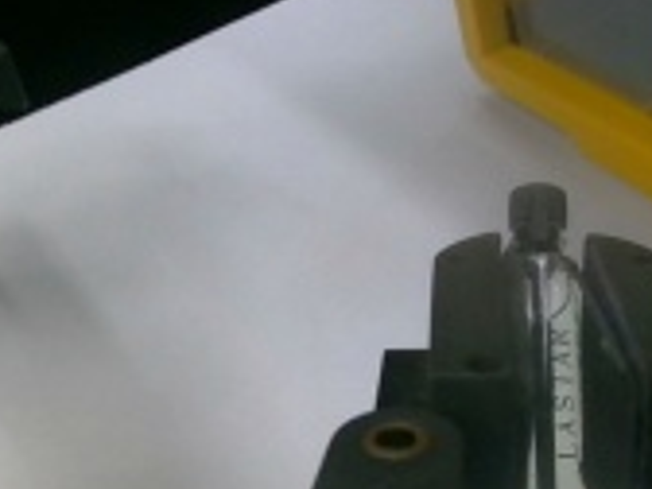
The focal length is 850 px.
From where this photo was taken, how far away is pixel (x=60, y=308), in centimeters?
35.4

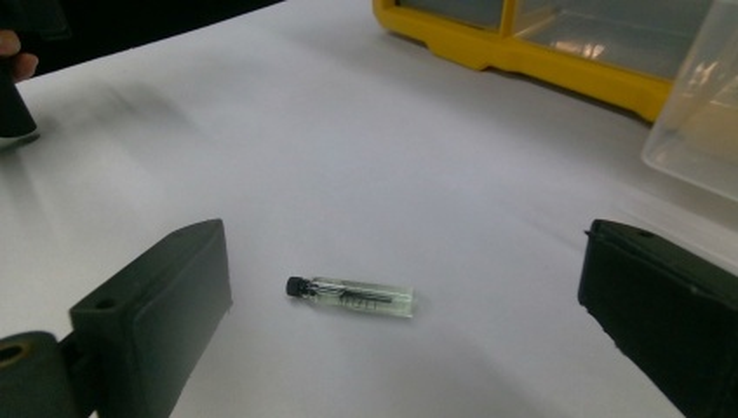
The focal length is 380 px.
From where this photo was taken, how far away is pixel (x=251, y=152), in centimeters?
23.7

